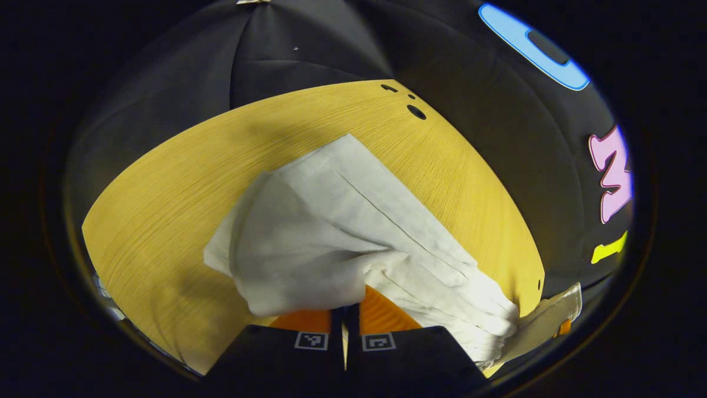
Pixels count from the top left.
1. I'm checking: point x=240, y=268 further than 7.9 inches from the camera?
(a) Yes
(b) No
b
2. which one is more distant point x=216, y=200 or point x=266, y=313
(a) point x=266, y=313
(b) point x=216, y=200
b
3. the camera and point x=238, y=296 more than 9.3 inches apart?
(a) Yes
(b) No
b
